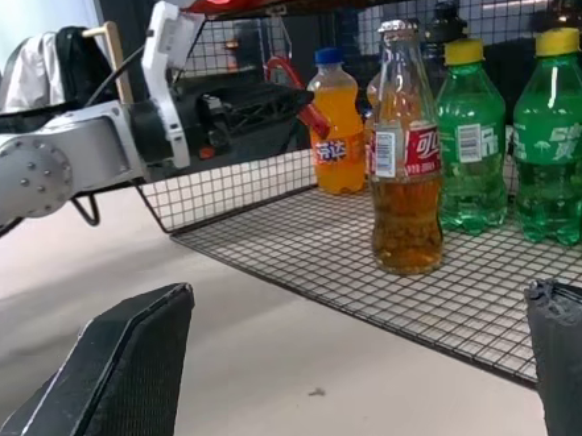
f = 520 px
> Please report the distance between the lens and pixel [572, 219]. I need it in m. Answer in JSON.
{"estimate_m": 0.375}
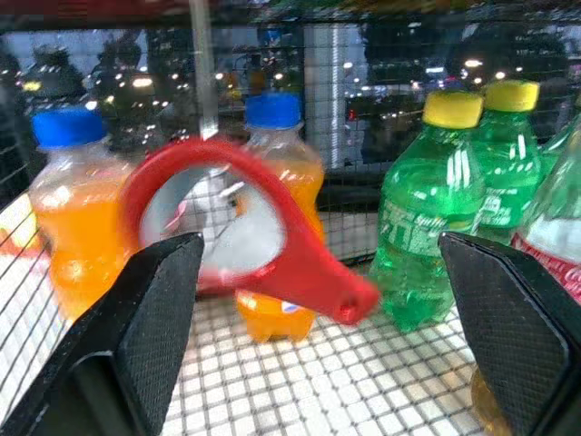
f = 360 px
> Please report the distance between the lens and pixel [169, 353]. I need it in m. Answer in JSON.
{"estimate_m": 0.075}
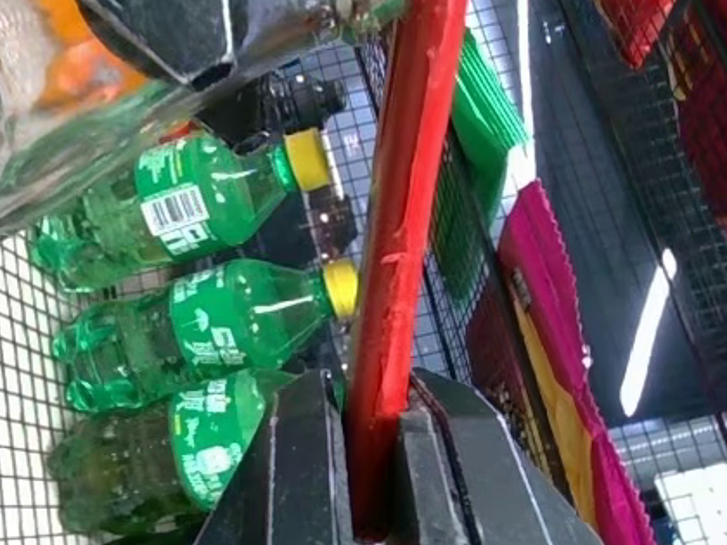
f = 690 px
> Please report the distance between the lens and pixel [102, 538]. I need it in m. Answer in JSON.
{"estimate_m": 0.312}
